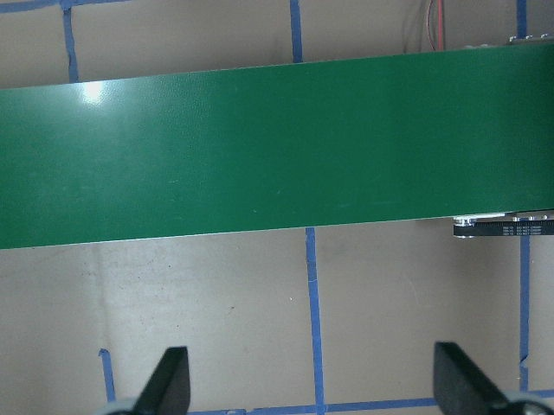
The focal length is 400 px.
Prompt: Estimate the distance from the camera to the surface at (58, 398). (in cm) Digits only.
Response: 47.6

Prompt: Could you tell me how far apart the surface at (310, 328) and the surface at (245, 85) really are, in cm? Digits only.
Response: 27.5

Prompt: Checking: how far is the surface at (167, 201) from my camera right now, in cm? Digits only.
Response: 37.4

Prompt: How far is the surface at (119, 19) from where the picture was taken, in cm? Digits only.
Response: 42.5

Prompt: I'd like to know which is nearer the camera: the surface at (245, 85) or the surface at (40, 261).
Response: surface at (245, 85)

